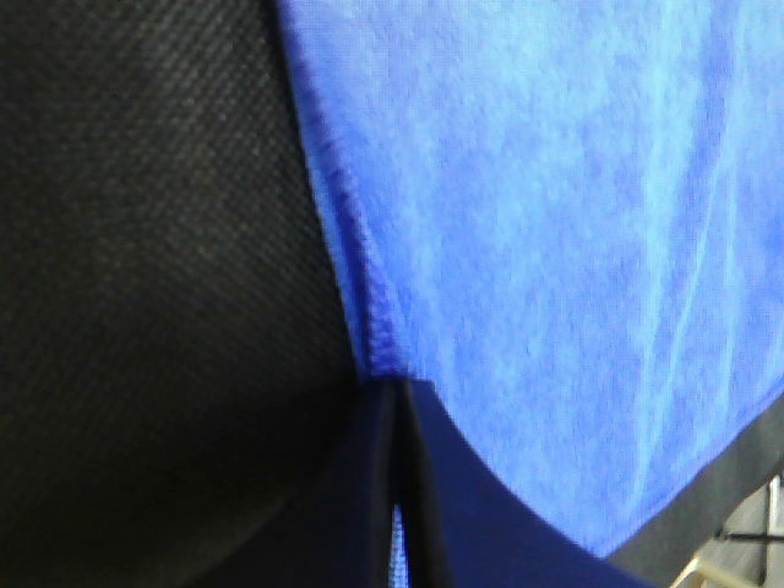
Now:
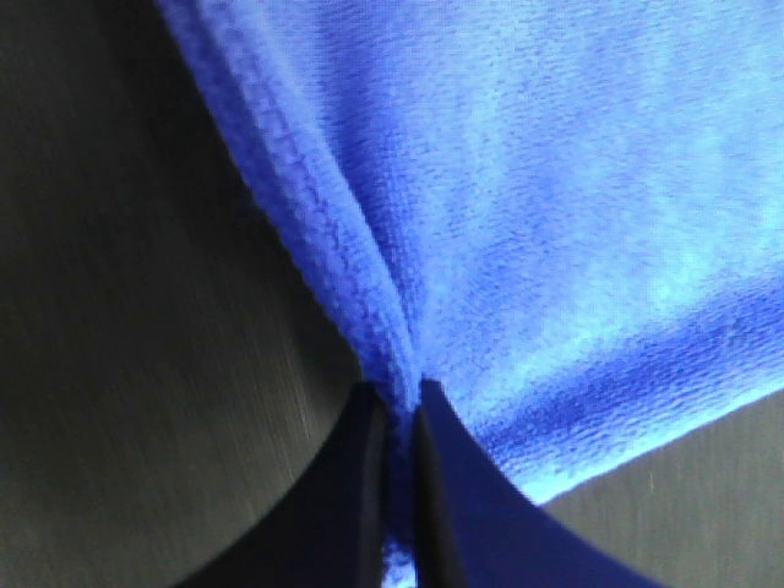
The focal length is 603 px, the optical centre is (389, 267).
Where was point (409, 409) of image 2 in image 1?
on the gripper
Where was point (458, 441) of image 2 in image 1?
on the gripper
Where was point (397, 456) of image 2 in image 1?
on the gripper
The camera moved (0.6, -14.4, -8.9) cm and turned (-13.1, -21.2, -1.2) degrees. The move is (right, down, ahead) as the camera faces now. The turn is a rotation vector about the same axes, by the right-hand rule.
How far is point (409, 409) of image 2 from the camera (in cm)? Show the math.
Match in image 1: it moves with the camera, so can't triangulate
Depth ≈ 10.5 cm
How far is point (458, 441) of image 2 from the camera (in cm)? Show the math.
Match in image 1: it moves with the camera, so can't triangulate
Depth ≈ 9.2 cm
